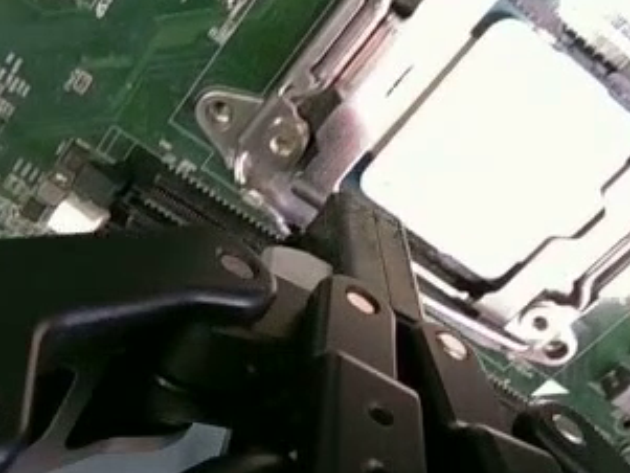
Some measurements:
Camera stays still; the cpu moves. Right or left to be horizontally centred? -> Left.
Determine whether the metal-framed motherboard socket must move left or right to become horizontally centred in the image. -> Left.
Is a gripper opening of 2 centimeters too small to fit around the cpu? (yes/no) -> Yes.
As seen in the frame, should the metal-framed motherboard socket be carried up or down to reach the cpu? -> Down.
